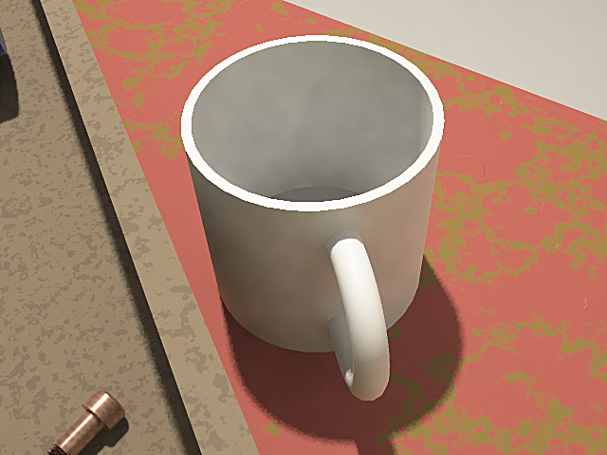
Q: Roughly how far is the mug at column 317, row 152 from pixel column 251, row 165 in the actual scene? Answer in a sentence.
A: Measured point to point, the mug at column 317, row 152 and pixel column 251, row 165 are 0.027 m apart.
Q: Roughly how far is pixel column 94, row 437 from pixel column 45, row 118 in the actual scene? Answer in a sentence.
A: Measured point to point, pixel column 94, row 437 and pixel column 45, row 118 are 0.165 m apart.
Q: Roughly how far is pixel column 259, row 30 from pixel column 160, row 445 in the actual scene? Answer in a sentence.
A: Measured point to point, pixel column 259, row 30 and pixel column 160, row 445 are 0.229 m apart.
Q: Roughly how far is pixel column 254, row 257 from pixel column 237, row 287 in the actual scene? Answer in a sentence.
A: Measured point to point, pixel column 254, row 257 and pixel column 237, row 287 are 0.026 m apart.
